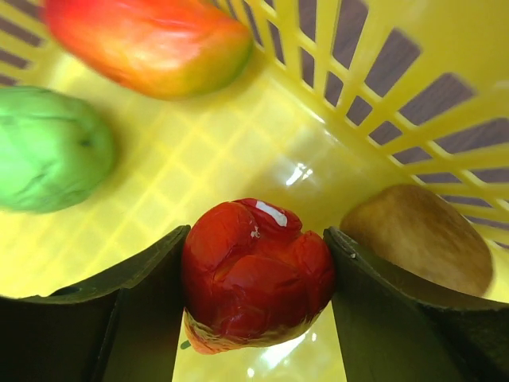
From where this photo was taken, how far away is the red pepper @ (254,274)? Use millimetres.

99 millimetres

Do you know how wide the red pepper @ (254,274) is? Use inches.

2.1 inches

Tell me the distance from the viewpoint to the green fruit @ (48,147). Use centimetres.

14.4 centimetres

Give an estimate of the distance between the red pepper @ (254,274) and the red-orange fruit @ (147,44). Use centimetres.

11.1 centimetres

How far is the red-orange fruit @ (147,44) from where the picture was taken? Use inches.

5.4 inches

